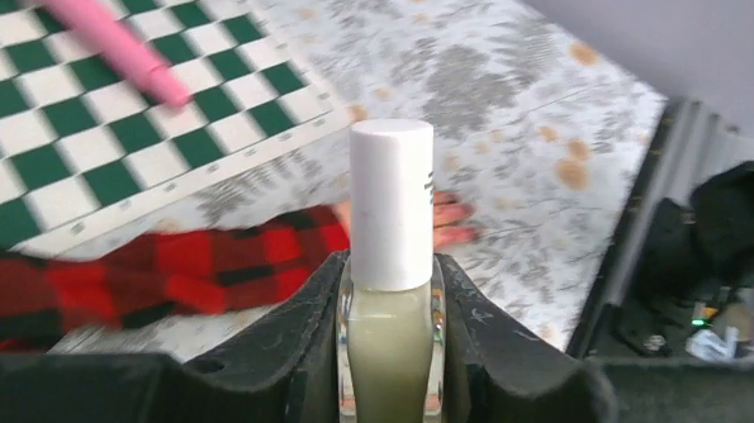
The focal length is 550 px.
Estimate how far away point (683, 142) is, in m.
0.68
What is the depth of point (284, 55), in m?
0.56
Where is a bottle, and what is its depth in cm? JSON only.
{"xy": [392, 317], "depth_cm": 10.1}
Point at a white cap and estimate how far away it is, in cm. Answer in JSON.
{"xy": [392, 185], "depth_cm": 9.8}
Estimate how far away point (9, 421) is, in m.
0.03
